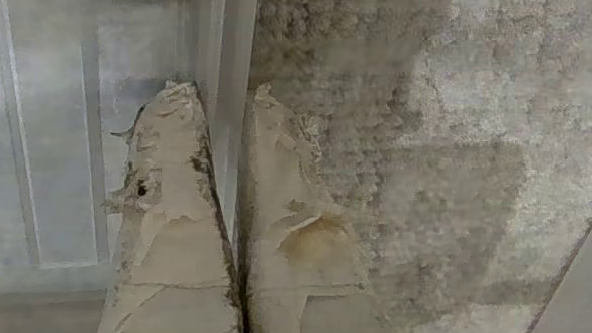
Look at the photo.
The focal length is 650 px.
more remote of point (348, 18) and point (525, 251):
Point (525, 251)
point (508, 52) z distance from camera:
5 inches
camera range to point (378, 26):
5 inches
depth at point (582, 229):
7 inches
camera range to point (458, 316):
7 inches
